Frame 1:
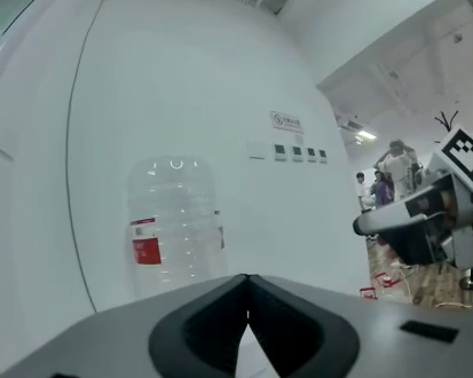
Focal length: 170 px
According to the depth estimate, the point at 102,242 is 46.6 cm from the camera.
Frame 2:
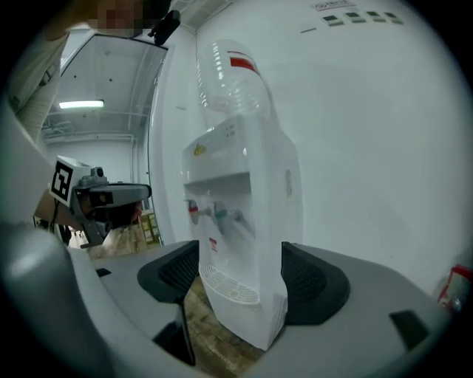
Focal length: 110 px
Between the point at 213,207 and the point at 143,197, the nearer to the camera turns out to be the point at 143,197.
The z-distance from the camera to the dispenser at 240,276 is 25.7 cm.
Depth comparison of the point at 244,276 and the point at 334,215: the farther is the point at 334,215.
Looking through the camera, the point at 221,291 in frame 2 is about 23.3 cm away.
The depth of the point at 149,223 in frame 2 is 143.4 cm.
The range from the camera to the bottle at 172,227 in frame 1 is 36.7 cm.
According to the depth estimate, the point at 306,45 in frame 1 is 141.4 cm from the camera.
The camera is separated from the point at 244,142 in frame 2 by 16.4 cm.
